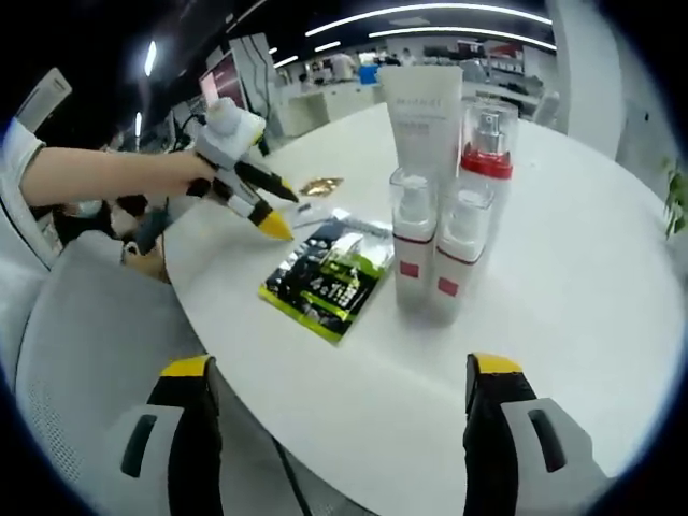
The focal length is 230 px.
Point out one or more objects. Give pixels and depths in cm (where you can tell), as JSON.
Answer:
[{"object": "red-collared bottle", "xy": [489, 141], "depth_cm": 10.8}, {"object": "grey chair", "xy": [65, 355]}, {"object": "green packet", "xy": [328, 274], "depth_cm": 24.7}, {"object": "white tube", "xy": [421, 106], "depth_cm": 12.2}]

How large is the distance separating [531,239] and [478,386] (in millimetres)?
250

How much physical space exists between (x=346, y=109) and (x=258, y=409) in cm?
294.6

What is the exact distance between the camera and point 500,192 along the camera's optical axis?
0.394 ft

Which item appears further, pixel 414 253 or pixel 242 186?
pixel 242 186

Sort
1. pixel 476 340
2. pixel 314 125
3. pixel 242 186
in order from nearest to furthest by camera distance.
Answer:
pixel 476 340 → pixel 242 186 → pixel 314 125

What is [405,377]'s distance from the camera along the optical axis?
6.24 inches

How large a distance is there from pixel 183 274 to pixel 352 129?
63.3cm

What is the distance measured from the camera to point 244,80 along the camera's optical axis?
1.495 ft

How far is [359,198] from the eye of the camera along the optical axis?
34.6cm

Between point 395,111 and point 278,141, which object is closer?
point 395,111

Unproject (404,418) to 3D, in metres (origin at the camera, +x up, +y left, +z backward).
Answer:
(-0.120, -0.048, -0.136)

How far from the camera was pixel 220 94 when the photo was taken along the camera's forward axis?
1.758ft

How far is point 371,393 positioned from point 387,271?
0.412 feet

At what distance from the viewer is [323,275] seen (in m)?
0.25

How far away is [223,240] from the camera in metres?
0.36

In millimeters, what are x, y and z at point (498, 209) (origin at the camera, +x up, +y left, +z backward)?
(35, -111, -130)

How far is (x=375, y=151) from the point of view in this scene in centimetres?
47.7
